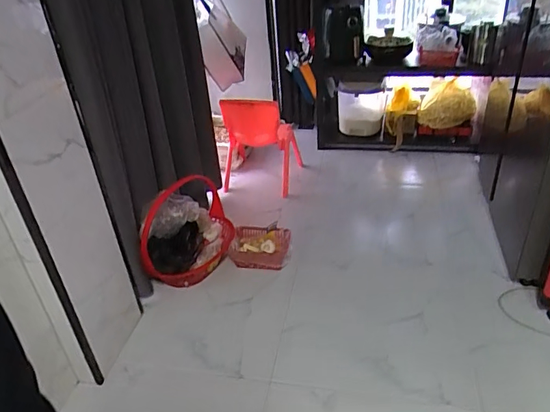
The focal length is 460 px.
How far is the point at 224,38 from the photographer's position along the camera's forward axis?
1643mm

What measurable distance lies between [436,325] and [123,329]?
953 millimetres

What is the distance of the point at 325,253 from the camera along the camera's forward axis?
168.7cm

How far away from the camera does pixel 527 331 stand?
1362mm

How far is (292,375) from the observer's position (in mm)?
1346

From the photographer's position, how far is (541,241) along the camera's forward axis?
1452mm

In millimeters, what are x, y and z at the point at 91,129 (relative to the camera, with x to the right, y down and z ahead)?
(-505, -211, 1282)

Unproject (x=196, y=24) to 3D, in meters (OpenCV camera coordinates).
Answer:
(-0.270, -0.627, 1.601)

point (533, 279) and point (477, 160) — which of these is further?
point (477, 160)

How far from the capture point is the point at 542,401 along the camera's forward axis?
47.20 inches

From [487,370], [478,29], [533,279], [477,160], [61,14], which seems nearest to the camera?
[61,14]

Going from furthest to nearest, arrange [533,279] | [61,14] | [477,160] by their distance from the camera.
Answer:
[477,160], [533,279], [61,14]

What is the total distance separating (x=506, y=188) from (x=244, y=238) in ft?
3.65

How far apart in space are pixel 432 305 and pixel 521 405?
14.12 inches

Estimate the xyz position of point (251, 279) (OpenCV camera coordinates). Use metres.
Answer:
(-0.080, 0.255, 1.618)

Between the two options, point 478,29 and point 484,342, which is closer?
point 484,342

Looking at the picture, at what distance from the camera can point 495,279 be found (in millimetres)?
1578

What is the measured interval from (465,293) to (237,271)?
2.497 ft

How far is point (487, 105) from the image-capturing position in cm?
185.5

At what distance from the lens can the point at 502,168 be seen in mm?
1927

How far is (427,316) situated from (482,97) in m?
0.98

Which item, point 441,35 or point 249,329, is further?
point 441,35

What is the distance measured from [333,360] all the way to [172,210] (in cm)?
66.0
